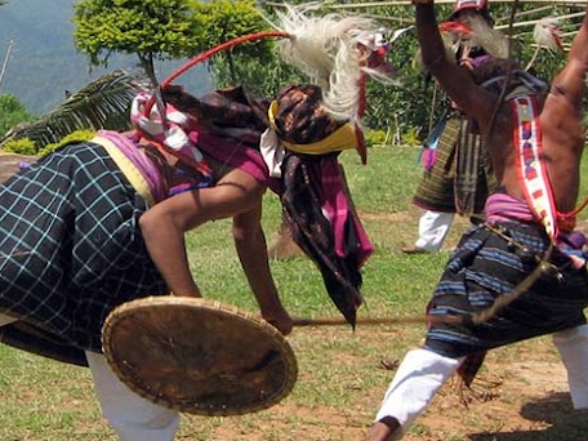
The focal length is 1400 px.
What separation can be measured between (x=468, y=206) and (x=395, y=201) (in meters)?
4.04

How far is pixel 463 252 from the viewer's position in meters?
5.54

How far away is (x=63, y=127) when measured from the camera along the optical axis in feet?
60.9

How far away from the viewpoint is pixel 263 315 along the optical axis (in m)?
4.92

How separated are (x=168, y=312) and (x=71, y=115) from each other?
47.5 ft

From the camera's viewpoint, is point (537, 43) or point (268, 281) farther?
point (537, 43)

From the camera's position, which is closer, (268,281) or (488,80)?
(268,281)

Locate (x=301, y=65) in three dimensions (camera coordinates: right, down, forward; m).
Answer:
(0.02, -0.53, 4.75)

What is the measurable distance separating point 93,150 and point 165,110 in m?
0.29

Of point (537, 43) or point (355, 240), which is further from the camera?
point (537, 43)

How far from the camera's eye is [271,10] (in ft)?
76.2

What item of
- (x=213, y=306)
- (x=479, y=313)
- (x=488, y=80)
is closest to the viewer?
(x=213, y=306)

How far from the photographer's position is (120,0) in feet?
61.0

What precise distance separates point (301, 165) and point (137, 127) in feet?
1.89

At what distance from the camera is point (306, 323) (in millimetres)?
4999

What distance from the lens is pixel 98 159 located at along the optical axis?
15.2 feet

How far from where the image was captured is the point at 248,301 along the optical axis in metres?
8.62

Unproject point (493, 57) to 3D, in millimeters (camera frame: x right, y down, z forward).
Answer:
(960, -786, 6765)

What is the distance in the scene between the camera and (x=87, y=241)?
4.52 m

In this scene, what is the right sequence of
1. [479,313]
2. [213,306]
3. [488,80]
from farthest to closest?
[488,80] > [479,313] > [213,306]

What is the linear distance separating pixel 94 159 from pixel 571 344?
225 centimetres

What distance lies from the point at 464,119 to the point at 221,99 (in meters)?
4.95

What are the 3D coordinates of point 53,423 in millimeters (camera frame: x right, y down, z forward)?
(-1014, 857, 5870)
